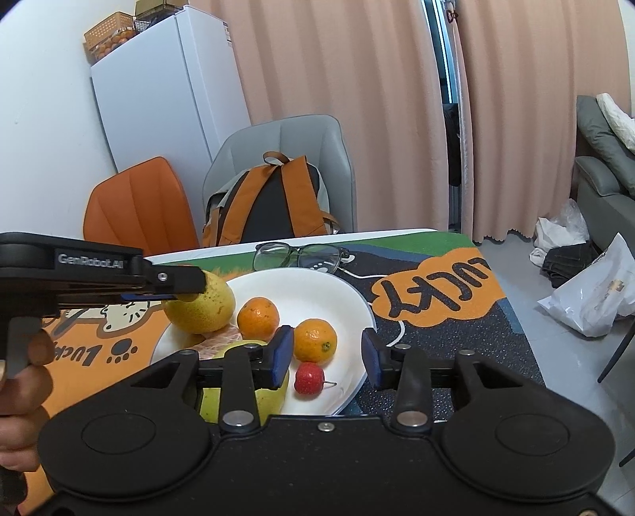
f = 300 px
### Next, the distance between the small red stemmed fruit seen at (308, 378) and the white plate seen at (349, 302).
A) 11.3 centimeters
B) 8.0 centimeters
B)

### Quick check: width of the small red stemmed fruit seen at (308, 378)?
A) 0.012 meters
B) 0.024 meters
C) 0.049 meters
B)

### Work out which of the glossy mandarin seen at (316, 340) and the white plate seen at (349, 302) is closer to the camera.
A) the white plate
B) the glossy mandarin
B)

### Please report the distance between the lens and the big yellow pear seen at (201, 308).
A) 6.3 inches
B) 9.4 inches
B)

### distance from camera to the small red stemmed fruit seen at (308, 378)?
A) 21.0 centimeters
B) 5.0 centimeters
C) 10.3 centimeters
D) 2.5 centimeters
A)

